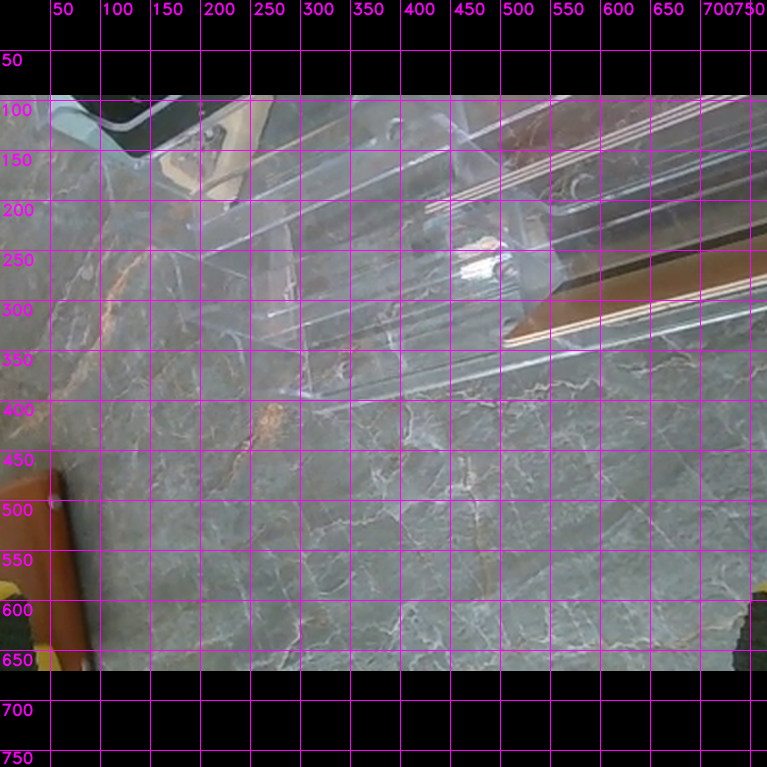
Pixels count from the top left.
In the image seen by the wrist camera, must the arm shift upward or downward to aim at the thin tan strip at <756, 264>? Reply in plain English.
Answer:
To aim directly at the thin tan strip at <756, 264>, the end effector must shift, in its own camera frame, up.
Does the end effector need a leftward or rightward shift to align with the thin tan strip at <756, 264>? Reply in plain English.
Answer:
Horizontally, the thin tan strip at <756, 264> is offset from the gripper to the right.
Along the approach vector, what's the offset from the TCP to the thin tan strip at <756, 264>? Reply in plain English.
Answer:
Along the gripper's pointing direction, the thin tan strip at <756, 264> lies ahead of the fingertips by 8.6 centimetres.
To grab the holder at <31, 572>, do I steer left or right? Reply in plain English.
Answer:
From the hand's current position, the holder at <31, 572> is to the left.
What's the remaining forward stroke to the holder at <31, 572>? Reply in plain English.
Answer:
The forward distance from the fingertips along the tool axis to the holder at <31, 572> is 18.4 centimetres.
